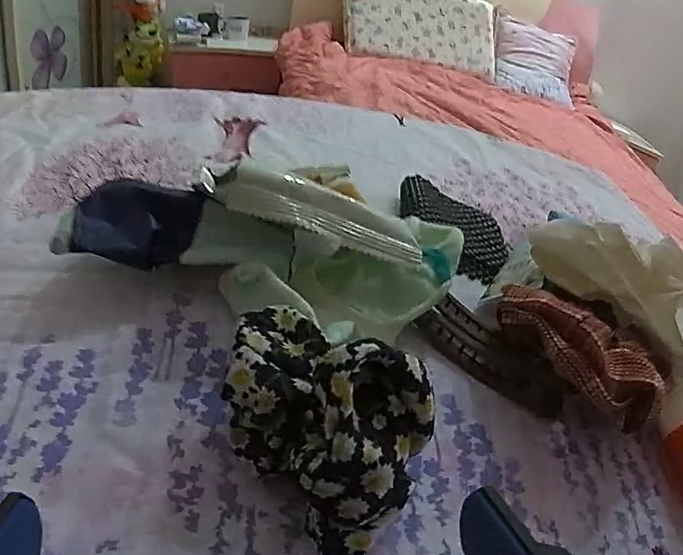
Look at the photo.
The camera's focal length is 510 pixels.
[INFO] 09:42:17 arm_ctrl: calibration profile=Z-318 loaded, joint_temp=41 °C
**What's the depth to the spot at pixel 400,61 (centimetres)? Digits only.**
188.5

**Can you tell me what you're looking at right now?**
I see a surface covered with a purple floral cloth, holding scrunchies, wrappers and other small items, with a coral-coloured bed and a nightstand in the background.

**If I drew a straight line from the spot at pixel 15,394 to the dark blue wrapper at pixel 133,225, how long would it be (centimetres)? Digits only.**
8.7

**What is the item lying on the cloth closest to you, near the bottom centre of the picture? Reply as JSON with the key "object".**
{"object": "black scrunchie with a daisy print"}

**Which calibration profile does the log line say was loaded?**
The log says calibration profile Z-318 was loaded.

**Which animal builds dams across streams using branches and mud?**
The beaver

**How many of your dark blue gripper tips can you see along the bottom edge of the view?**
I can see two dark blue gripper tips.

